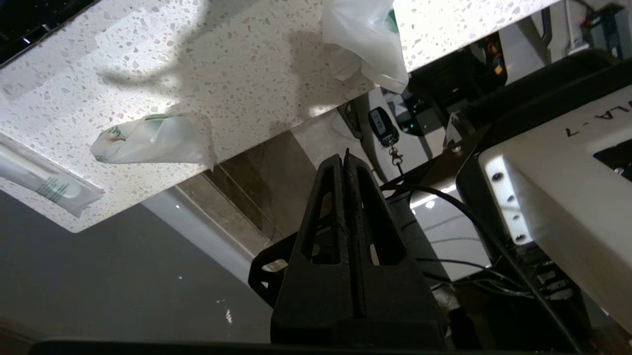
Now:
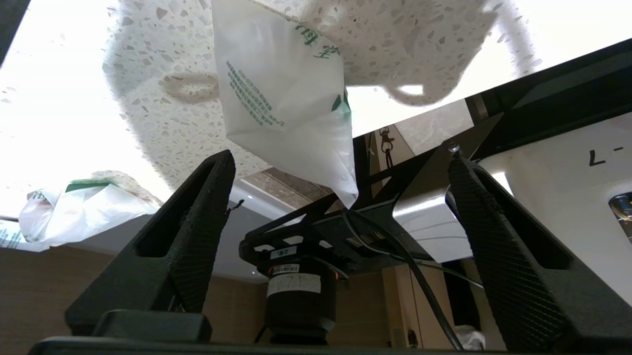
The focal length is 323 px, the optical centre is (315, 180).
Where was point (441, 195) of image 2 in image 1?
[452, 183]
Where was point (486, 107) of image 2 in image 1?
[473, 127]
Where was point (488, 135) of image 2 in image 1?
[482, 137]
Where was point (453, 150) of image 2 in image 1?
[456, 150]
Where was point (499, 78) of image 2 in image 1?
[492, 25]
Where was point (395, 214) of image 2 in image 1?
[411, 205]
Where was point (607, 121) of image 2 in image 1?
[571, 112]
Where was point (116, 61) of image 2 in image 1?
out of view
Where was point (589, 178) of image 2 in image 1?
[570, 144]
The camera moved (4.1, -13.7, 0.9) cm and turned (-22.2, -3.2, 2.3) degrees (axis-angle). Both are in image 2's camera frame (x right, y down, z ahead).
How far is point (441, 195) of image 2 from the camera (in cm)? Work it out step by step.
Same point in image 1: (452, 183)
Lens distortion: small
Corrected for the turn = (452, 183) rotated by (22.2, 3.2, -2.3) degrees = (484, 43)
Disparity in y = 43 - 195 = -152 px
Pixels from centre = 43 - 180 = -137 px
Depth = (focal length × move down - pixels from centre × move ahead) / disparity = (323 × (-13.7) - (-137) × 0.9) / (-152) = (-4425.1 - (-123.3)) / (-152) = -4301.8 / (-152) = 28.3 cm
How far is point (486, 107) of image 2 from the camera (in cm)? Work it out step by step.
Same point in image 1: (473, 127)
Lens distortion: small
Corrected for the turn = (473, 127) rotated by (22.2, 3.2, -2.3) degrees = (519, -31)
Disparity in y = -31 - 107 = -138 px
Pixels from centre = -31 - 180 = -211 px
Depth = (focal length × move down - pixels from centre × move ahead) / disparity = (323 × (-13.7) - (-211) × 0.9) / (-138) = (-4425.1 - (-189.9)) / (-138) = -4235.2 / (-138) = 30.7 cm
